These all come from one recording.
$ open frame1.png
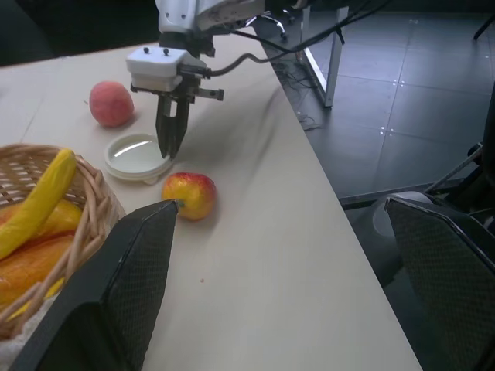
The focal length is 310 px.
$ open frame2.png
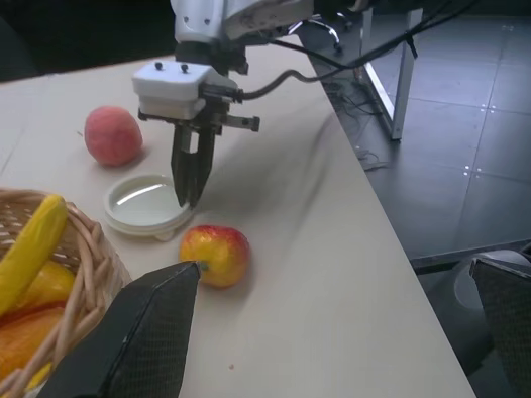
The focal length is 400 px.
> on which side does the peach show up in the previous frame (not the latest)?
left
